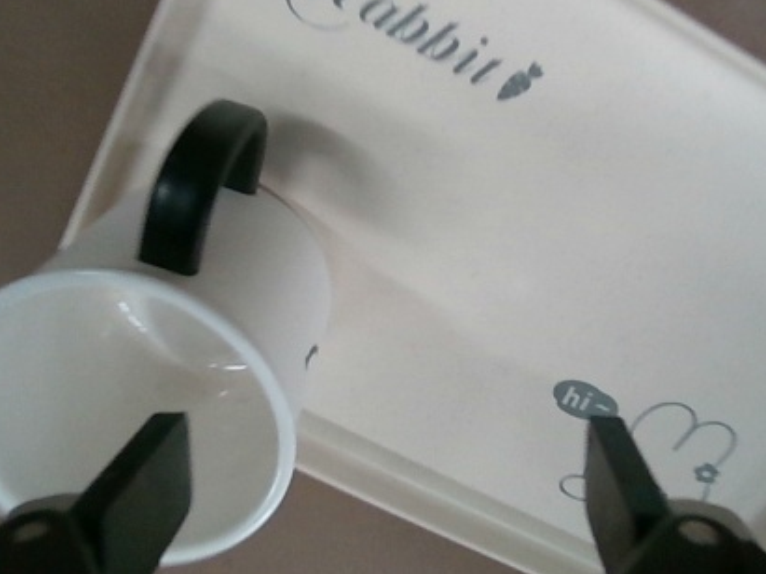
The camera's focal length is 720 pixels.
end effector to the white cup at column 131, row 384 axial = 9 centimeters
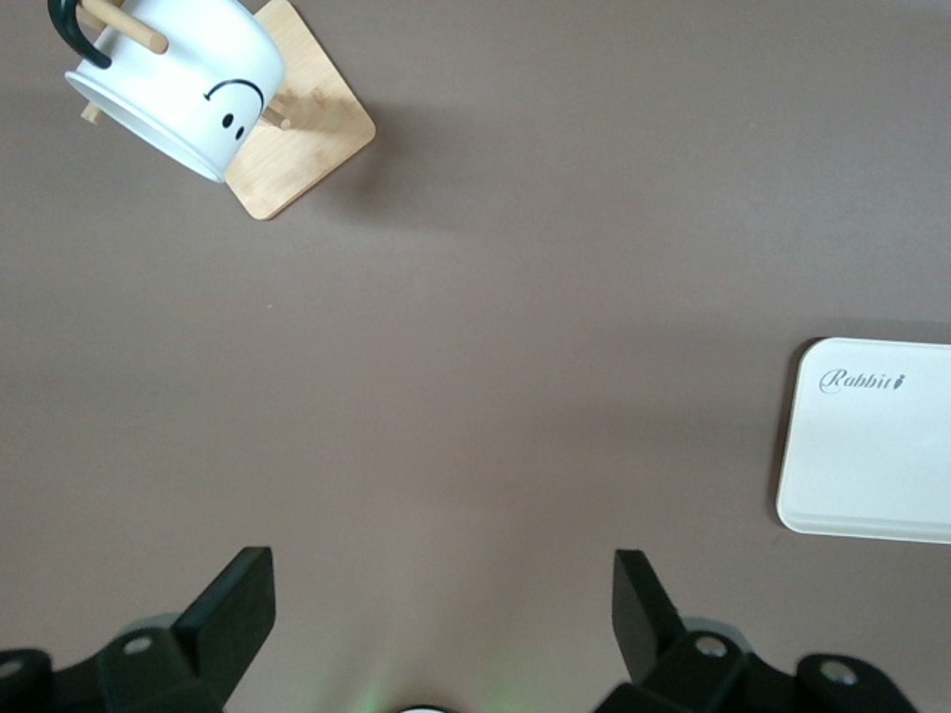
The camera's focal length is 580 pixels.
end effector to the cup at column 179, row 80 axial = 17 centimeters
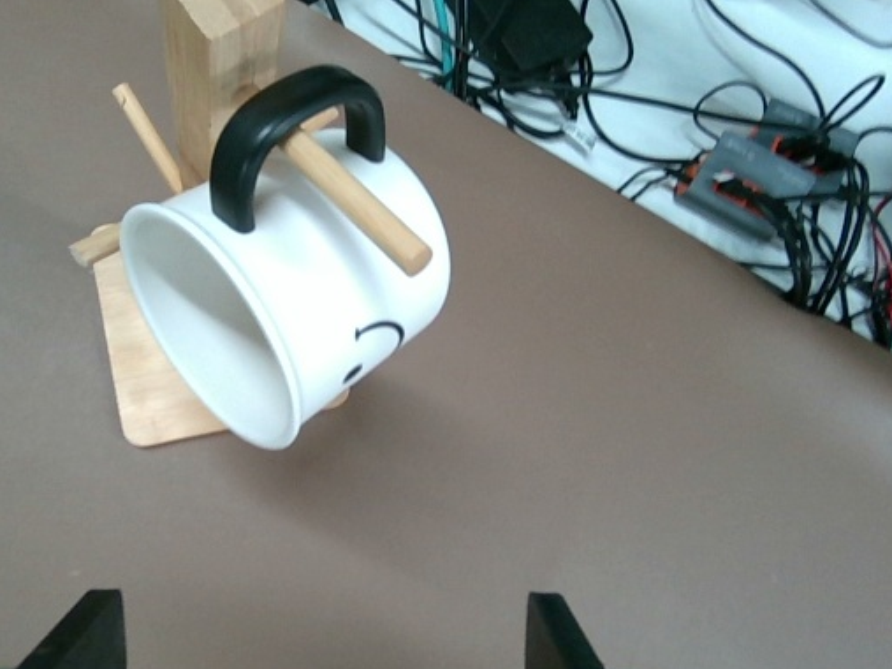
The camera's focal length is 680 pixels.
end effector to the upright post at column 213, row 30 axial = 2 centimeters
